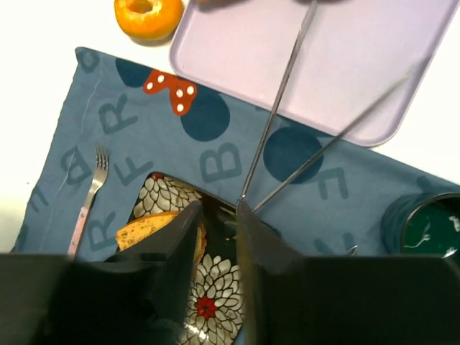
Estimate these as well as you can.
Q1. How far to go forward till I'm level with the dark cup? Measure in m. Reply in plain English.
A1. 0.073 meters.

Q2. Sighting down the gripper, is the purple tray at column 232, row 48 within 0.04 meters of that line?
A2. no

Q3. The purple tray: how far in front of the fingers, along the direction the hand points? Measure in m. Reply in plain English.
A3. I'd say 0.282 meters.

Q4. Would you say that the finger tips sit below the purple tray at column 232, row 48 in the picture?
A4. Yes.

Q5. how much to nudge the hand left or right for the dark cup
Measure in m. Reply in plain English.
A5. It's 0.214 meters to the right.

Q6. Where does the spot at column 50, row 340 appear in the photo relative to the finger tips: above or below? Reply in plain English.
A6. In the photo, the spot at column 50, row 340 is below the finger tips.

